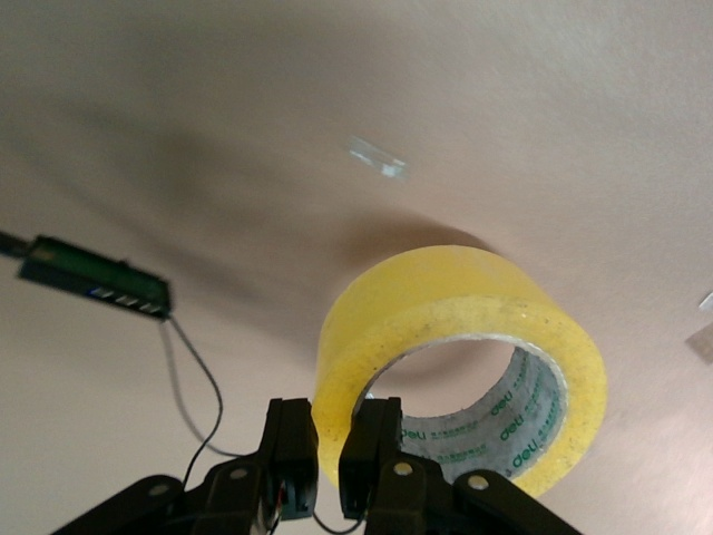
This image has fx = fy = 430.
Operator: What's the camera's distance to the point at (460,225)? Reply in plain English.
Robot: The point at (460,225) appears at a camera distance of 21.2 cm.
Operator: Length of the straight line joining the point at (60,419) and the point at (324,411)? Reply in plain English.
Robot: The segment joining the point at (60,419) and the point at (324,411) has a length of 24.2 cm.
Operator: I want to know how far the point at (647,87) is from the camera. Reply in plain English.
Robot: The point at (647,87) sits 18.0 cm from the camera.
